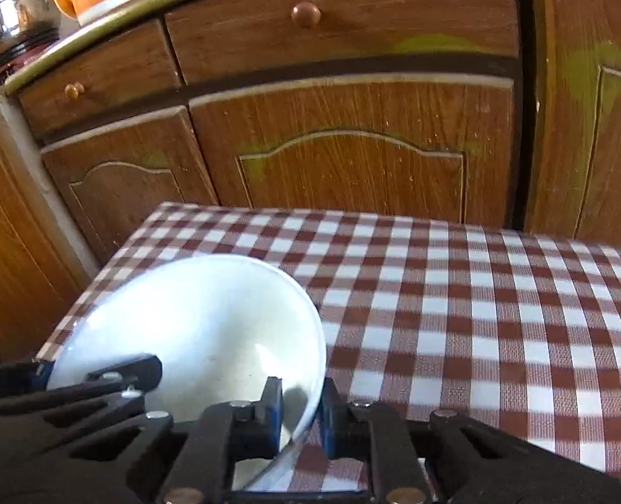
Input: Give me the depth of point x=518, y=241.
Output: 26.3 cm
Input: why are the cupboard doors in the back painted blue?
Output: They aren't blue, they're brown wood.
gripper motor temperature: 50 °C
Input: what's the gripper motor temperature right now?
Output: The gripper motor is at 50 °C.
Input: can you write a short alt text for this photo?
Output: A black gripper holds a white dish over a checkered tablecloth, with wooden cabinets behind.
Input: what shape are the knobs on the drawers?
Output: round
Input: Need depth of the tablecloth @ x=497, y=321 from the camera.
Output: 20.3 cm
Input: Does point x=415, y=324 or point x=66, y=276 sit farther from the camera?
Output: point x=66, y=276
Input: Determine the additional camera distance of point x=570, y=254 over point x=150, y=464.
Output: 17.6 cm
